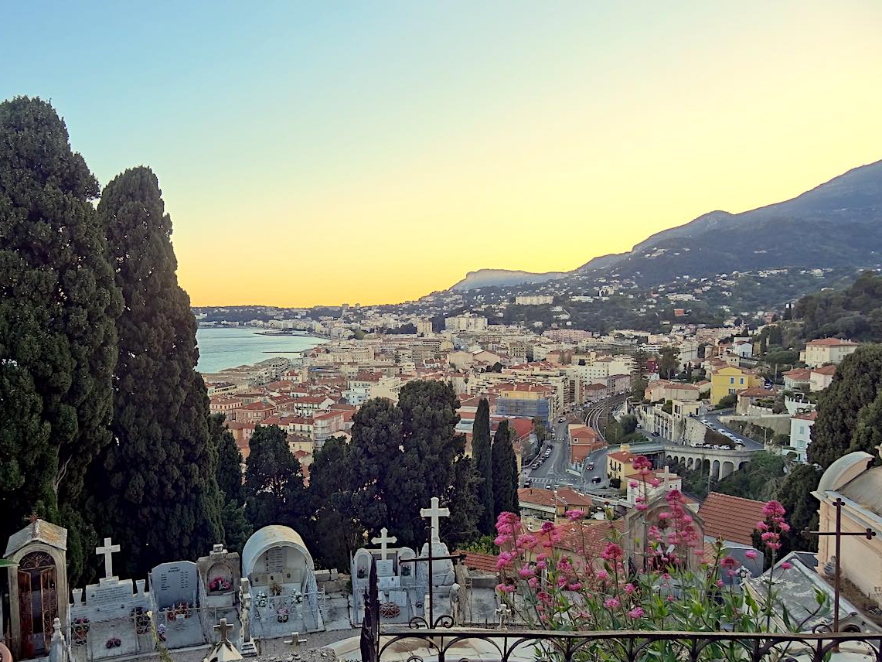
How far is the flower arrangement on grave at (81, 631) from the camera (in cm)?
767.2
